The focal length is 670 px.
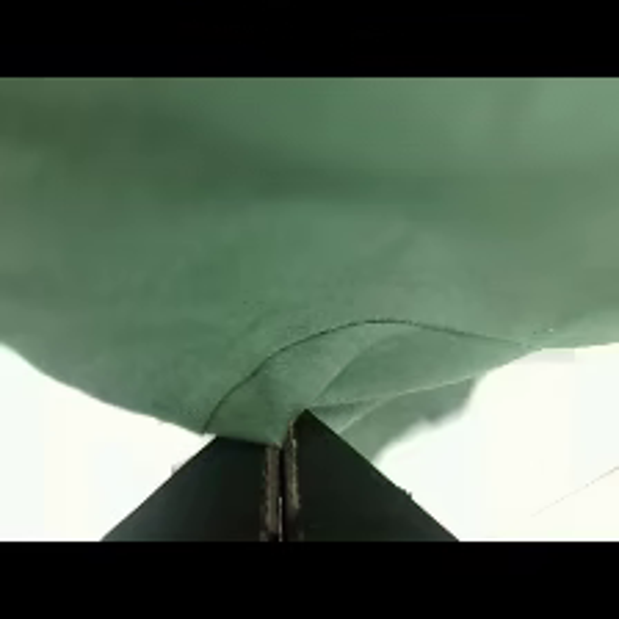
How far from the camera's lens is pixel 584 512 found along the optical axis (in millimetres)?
534

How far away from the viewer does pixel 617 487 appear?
54.6 cm

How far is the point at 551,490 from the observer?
1.541 ft

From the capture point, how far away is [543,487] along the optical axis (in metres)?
0.460
